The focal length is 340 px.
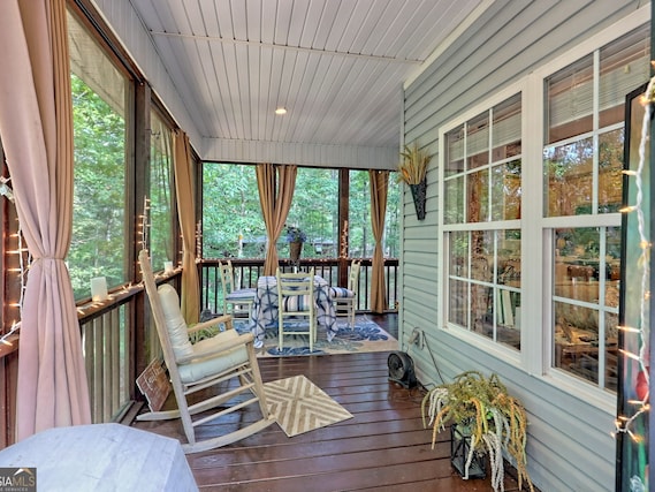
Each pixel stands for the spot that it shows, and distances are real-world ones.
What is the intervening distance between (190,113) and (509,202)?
157 inches

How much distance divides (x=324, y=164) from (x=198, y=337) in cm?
356

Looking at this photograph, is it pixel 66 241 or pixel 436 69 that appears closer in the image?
pixel 66 241

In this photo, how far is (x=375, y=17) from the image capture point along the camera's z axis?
8.00 ft

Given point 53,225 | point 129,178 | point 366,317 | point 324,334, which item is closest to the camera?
point 53,225

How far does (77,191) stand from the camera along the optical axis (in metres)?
1.89

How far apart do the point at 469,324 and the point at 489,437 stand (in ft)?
2.82

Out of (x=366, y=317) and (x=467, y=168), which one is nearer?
(x=467, y=168)

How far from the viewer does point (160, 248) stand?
3.60 m

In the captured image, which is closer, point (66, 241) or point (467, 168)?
point (66, 241)

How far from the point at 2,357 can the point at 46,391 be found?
205mm

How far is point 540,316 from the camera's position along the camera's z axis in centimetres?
177

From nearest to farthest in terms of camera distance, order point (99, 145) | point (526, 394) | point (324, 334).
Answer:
point (526, 394)
point (99, 145)
point (324, 334)

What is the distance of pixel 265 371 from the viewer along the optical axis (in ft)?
11.0

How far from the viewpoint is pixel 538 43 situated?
70.9 inches

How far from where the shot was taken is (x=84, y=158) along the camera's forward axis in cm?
197

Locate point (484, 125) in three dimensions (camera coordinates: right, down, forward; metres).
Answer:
(1.06, -0.82, 2.30)

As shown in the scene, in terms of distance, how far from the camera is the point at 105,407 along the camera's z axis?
221 cm

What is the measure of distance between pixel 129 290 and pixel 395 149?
4948 mm

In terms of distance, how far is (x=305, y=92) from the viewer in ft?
12.4

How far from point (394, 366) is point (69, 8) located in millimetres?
3290

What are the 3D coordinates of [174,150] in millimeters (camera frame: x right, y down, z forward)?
(-1747, -1091, 3932)

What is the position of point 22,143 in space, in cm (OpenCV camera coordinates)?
(-112, -38, 127)
